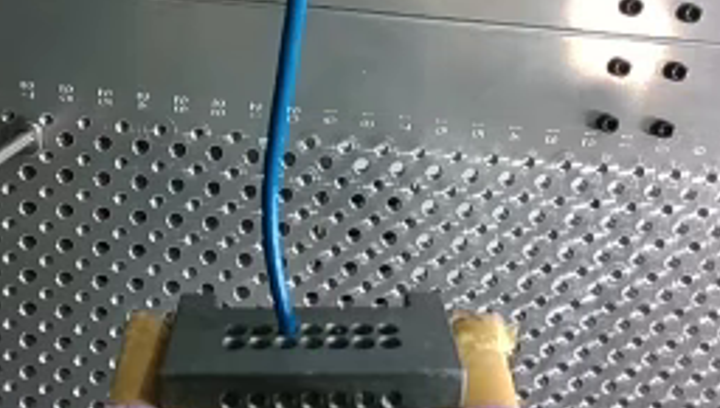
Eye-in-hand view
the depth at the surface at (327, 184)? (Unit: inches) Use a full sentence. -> In this image, the depth of the surface at (327, 184) is roughly 18.2 inches.
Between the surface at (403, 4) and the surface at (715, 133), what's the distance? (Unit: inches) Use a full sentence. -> The surface at (403, 4) and the surface at (715, 133) sit about 7.2 inches from each other.
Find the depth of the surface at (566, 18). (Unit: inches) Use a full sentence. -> In camera coordinates, the surface at (566, 18) has a depth of 17.6 inches.
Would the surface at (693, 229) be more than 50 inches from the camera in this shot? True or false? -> False.
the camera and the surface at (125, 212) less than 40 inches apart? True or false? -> True.
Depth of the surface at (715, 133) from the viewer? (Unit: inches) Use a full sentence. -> Seen from the camera, the surface at (715, 133) lies at a depth of 18.5 inches.
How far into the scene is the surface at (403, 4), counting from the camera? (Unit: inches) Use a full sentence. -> The surface at (403, 4) has a depth from the camera of 17.2 inches.
